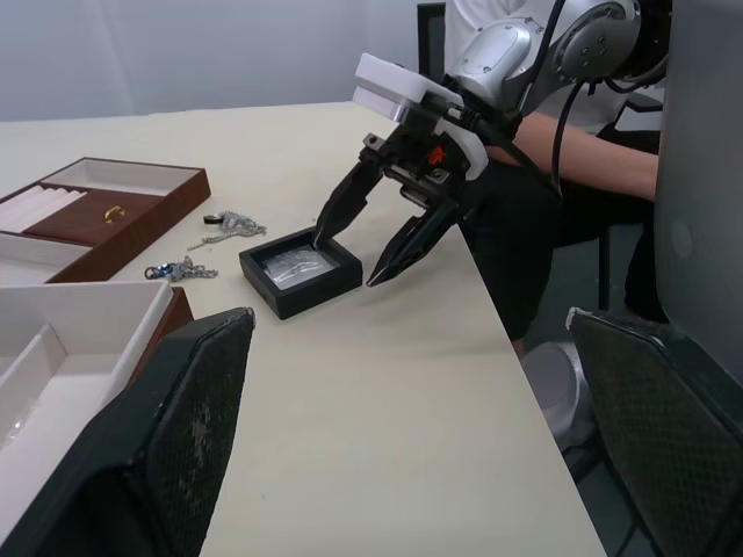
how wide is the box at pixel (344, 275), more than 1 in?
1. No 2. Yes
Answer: 2
